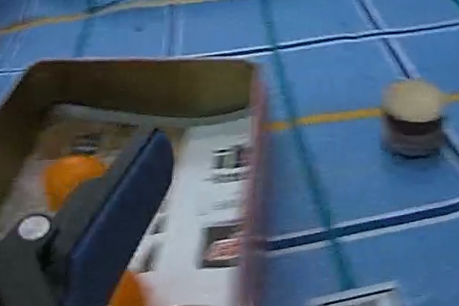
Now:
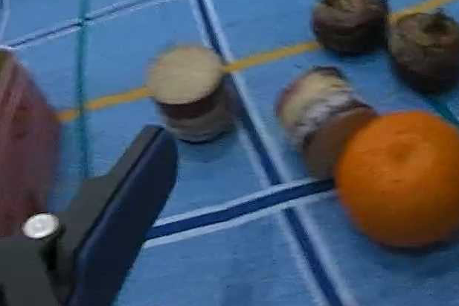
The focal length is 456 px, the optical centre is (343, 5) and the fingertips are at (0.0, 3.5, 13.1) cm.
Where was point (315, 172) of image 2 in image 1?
out of view
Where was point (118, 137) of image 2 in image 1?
[342, 148]
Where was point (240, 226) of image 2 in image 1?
out of view
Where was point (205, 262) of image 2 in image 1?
[436, 244]
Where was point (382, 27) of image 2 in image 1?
out of view
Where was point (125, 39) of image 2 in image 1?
[323, 68]
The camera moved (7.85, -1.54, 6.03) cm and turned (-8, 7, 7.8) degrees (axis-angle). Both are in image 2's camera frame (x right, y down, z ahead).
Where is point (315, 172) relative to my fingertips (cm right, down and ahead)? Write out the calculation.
Match in image 1: out of view, so can't triangulate
Depth by eye ≈ 15.6 cm
Right of the camera ≈ -1.0 cm
Down from the camera ≈ 6.0 cm
Offset = (right, down, depth) − fingertips = (-1.0, 6.0, 15.6) − (0.0, 3.5, 13.1) = (-1.0, 2.5, 2.5) cm
Would the fingertips close on that exact spot? no
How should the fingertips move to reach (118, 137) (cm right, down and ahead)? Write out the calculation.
Match in image 1: (342, 148)
Lens distortion: too large to triangulate
Depth by eye ≈ 18.3 cm
Right of the camera ≈ -10.2 cm
Down from the camera ≈ 6.0 cm
Offset = (right, down, depth) − fingertips = (-10.2, 6.0, 18.3) − (0.0, 3.5, 13.1) = (-10.2, 2.5, 5.2) cm
Would the fingertips close on that exact spot? no
